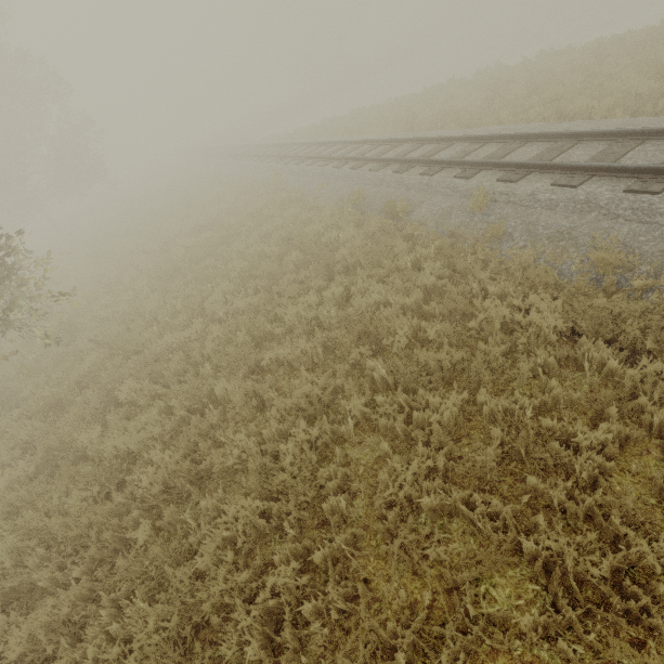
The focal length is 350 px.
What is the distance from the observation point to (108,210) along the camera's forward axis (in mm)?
29003

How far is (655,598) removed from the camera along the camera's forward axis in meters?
2.68

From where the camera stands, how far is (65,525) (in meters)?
4.57

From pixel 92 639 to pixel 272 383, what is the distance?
3.56 meters

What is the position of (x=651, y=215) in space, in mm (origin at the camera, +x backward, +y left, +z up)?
(-5148, -4723, 1727)

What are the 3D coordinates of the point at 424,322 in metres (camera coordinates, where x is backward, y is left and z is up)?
(-5.51, -1.46, 0.15)

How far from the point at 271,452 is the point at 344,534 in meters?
1.68

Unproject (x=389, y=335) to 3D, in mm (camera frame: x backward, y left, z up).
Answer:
(-5634, -931, -55)

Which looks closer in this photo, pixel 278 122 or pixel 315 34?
pixel 278 122

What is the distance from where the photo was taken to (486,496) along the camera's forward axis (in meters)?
3.30

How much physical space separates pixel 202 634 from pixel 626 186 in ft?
28.2

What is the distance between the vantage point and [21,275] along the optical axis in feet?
27.4

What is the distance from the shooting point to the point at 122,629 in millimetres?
3477

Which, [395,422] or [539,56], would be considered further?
[539,56]

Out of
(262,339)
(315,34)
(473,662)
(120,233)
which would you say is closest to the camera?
(473,662)

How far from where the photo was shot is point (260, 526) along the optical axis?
396cm

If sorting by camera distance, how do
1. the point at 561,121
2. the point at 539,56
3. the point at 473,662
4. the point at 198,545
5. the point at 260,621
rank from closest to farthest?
the point at 473,662
the point at 260,621
the point at 198,545
the point at 561,121
the point at 539,56

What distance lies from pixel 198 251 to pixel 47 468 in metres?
7.34

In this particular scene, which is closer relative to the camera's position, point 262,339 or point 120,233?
point 262,339

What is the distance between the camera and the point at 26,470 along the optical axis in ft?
19.1

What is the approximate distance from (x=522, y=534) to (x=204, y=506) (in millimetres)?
3609

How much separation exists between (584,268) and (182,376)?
726 centimetres

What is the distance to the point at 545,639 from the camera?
2.71 m
